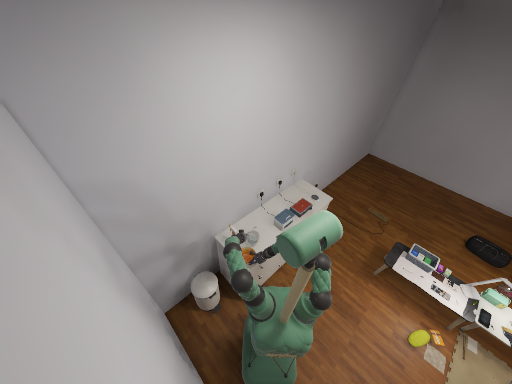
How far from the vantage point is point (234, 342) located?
1.912 m

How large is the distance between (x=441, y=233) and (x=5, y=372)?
403.0 cm

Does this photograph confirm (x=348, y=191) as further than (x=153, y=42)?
Yes

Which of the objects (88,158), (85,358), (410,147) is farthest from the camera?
(410,147)

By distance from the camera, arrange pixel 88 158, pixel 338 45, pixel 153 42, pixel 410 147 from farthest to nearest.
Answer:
pixel 410 147 → pixel 338 45 → pixel 88 158 → pixel 153 42

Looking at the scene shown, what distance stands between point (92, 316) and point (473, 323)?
118.68 inches

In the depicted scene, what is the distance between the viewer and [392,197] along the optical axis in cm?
347.6

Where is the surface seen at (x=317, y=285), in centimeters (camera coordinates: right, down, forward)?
(32.0, 48.7, 107.9)

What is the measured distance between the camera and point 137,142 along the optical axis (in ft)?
3.299

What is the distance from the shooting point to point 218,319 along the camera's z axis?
2040 millimetres

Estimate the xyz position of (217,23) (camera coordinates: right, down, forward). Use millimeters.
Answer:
(-180, -790, 971)

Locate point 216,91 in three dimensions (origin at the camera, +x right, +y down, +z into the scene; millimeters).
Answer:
(-220, -560, 1155)

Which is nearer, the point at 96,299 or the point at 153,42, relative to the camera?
the point at 96,299

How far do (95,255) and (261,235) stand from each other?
1394mm

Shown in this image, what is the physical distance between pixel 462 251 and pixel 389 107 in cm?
252.1

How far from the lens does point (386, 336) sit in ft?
6.592

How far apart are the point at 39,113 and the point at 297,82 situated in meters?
1.496

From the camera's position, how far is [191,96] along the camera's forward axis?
3.513 feet

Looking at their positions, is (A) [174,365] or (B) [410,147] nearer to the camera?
(A) [174,365]

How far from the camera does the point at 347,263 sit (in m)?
2.551

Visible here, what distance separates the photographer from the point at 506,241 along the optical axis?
2.926m

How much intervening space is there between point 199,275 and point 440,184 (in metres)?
4.396

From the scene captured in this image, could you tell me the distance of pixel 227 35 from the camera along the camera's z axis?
40.66 inches
